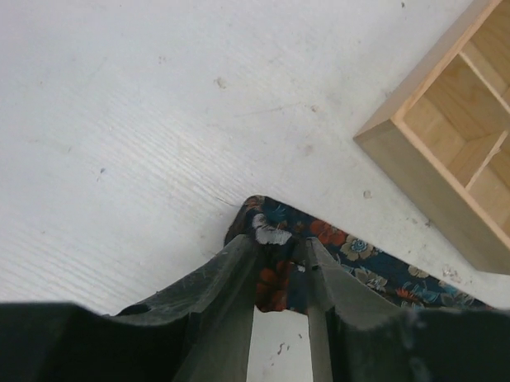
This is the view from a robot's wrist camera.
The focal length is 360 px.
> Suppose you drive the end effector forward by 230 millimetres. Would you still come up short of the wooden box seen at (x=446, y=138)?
no
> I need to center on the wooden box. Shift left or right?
right
